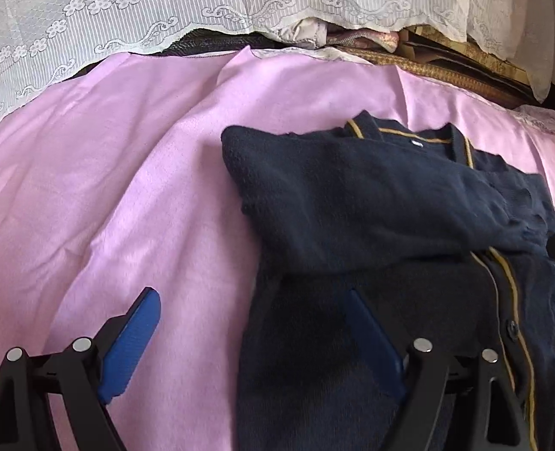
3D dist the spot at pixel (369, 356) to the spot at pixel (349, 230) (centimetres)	7.8
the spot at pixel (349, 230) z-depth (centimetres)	14.6
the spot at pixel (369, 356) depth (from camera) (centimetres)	8.1
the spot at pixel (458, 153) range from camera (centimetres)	23.1
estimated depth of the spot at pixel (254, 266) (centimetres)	14.5
